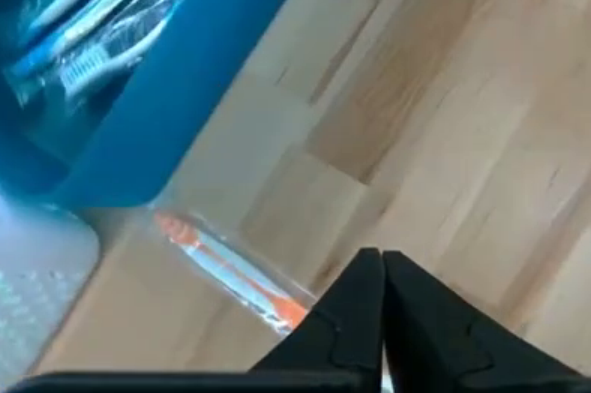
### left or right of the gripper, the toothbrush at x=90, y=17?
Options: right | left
left

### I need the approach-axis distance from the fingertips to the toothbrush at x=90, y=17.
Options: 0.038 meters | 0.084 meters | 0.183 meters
0.183 meters

